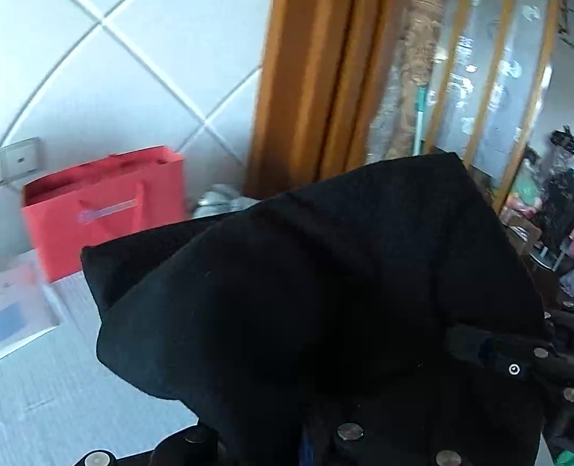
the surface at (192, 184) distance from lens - 0.966 meters
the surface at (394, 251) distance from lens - 0.154 meters
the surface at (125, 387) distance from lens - 0.379 meters
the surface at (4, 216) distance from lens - 0.570 meters
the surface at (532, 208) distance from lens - 2.791 meters
